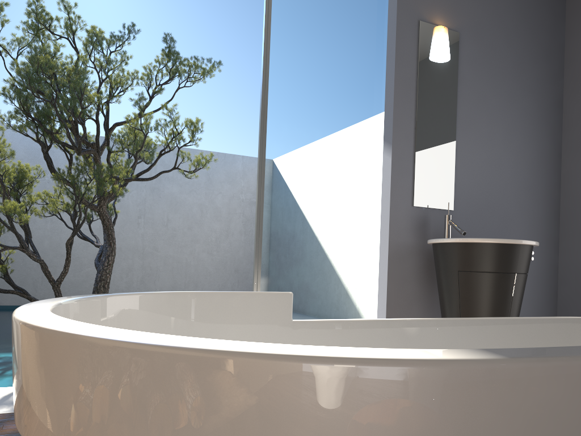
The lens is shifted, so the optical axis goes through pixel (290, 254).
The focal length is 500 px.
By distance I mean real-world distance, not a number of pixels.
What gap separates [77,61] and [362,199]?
3.04 meters

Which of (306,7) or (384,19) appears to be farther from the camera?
(384,19)

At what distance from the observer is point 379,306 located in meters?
3.38

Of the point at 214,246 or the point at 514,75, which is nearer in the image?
the point at 514,75

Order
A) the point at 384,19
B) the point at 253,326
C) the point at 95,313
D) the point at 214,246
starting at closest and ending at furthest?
the point at 95,313 → the point at 253,326 → the point at 384,19 → the point at 214,246

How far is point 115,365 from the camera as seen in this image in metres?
0.45

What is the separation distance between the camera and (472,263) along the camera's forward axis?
288 cm

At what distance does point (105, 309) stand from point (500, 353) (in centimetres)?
73

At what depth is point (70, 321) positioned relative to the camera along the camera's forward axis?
1.77 ft

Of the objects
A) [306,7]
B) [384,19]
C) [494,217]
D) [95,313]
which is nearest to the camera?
[95,313]

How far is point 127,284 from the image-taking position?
27.4ft

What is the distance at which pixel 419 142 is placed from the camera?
11.2ft

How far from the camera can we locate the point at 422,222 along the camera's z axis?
3.44 meters

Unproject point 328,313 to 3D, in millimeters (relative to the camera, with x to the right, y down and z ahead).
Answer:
(248, 380, 3255)

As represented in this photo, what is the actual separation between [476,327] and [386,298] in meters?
1.76

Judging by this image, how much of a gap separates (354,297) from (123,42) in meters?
3.73

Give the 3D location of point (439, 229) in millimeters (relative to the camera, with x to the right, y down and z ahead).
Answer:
(1040, -173, 3503)

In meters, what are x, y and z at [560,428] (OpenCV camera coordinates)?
(0.24, 0.15, 0.44)

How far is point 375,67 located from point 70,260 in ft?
11.9

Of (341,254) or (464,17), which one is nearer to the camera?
(341,254)

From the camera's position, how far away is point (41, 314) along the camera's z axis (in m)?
0.59

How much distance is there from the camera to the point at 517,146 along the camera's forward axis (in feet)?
12.6

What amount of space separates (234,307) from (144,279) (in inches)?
300
